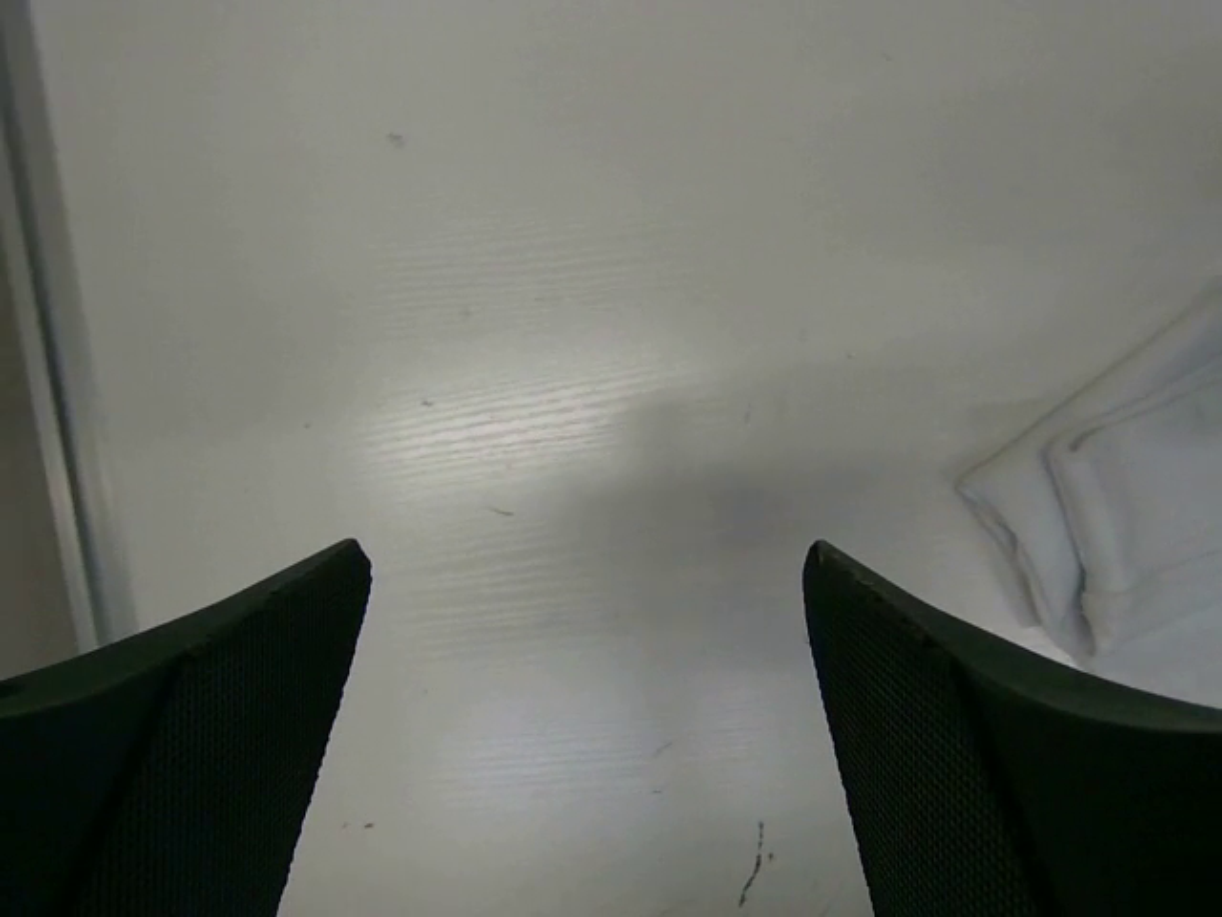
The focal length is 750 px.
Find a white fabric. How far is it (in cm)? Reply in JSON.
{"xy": [1138, 472], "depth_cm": 31.8}
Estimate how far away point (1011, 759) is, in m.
0.07
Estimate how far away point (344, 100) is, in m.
0.33
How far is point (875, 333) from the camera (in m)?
0.32
